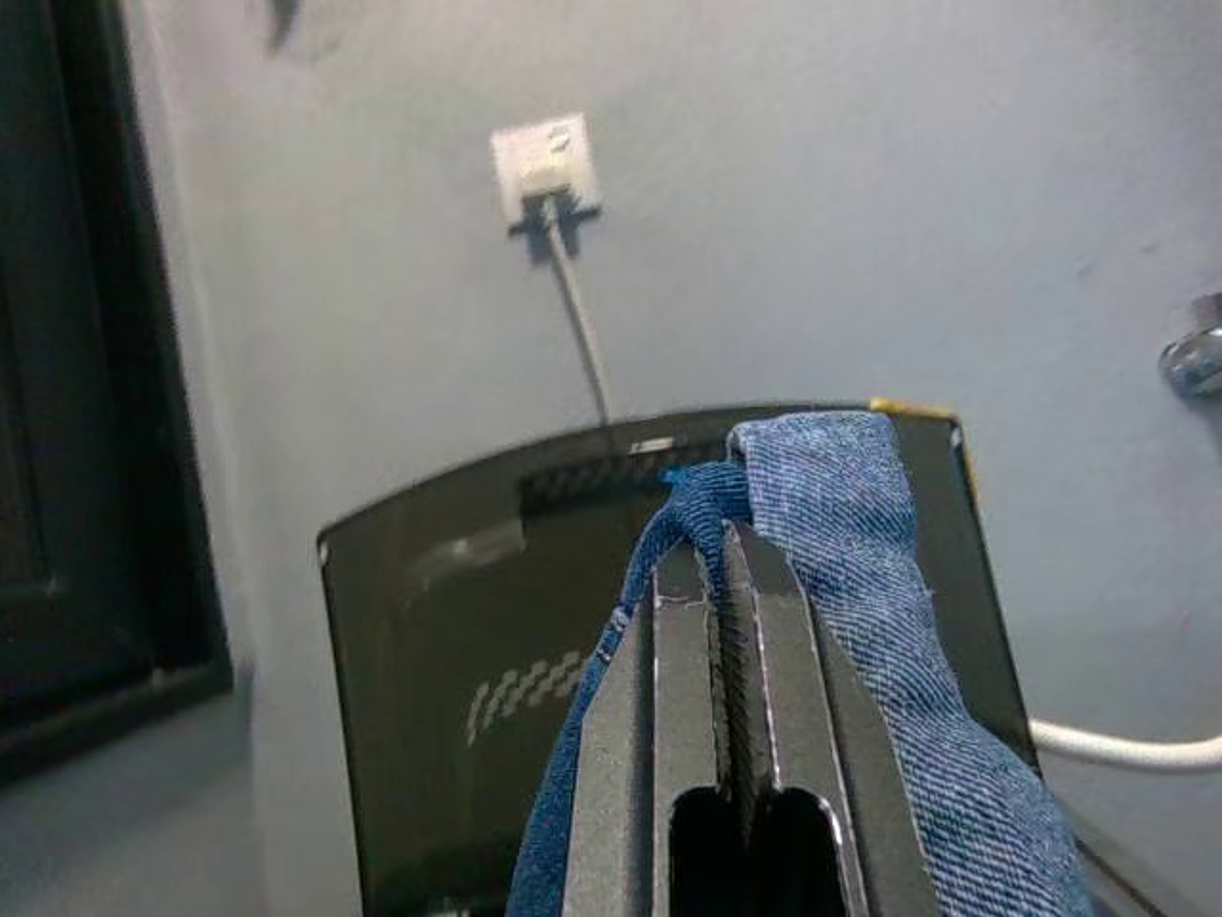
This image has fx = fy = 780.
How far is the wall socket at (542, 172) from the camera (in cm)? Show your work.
Actual size ≈ 8.0 cm
Opposite edges: (499, 182), (590, 163)
Size in pixels = √((590 − 499)² + (182 − 163)²) = 93 px
Depth = focal length × actual size / size in pixels = 780 × 8.0 / 93 = 67.1 cm
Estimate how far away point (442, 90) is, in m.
0.68
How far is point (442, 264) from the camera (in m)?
0.67
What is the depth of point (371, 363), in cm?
67.6
